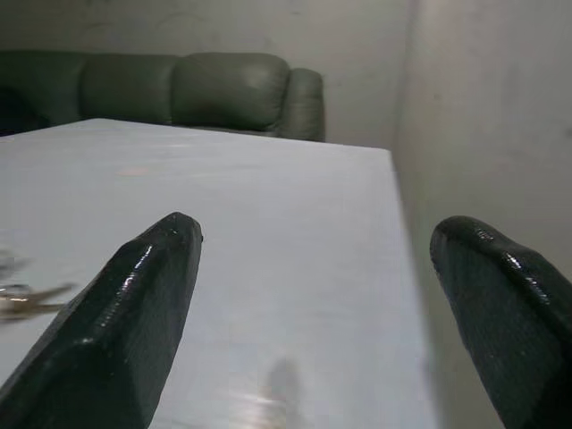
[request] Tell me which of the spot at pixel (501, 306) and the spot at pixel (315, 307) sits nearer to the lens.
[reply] spot at pixel (501, 306)
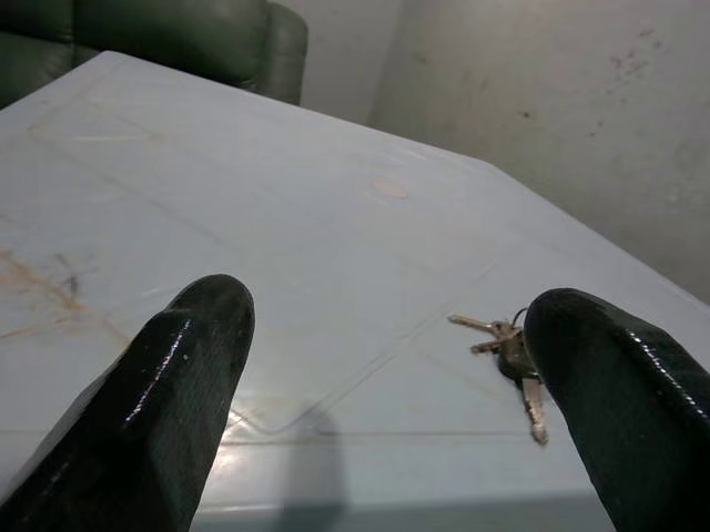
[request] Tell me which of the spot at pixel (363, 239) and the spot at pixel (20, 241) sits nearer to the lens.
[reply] spot at pixel (20, 241)
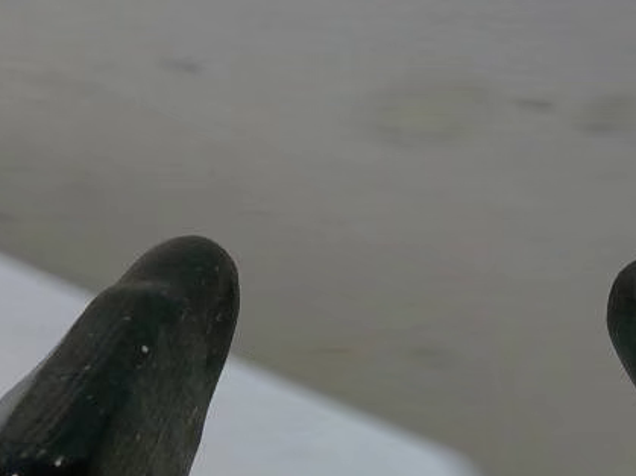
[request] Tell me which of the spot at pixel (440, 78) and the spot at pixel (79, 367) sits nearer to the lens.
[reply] spot at pixel (79, 367)
